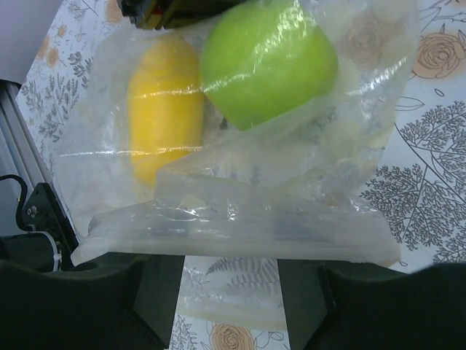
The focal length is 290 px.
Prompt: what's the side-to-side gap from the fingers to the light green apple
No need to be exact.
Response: right 0.02 meters

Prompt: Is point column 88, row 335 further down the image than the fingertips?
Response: yes

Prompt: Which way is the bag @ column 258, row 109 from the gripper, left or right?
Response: right

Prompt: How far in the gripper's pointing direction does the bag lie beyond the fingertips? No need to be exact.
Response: 0.05 meters

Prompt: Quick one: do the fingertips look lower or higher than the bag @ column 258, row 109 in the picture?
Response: lower

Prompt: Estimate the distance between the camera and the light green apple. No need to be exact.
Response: 0.15 meters

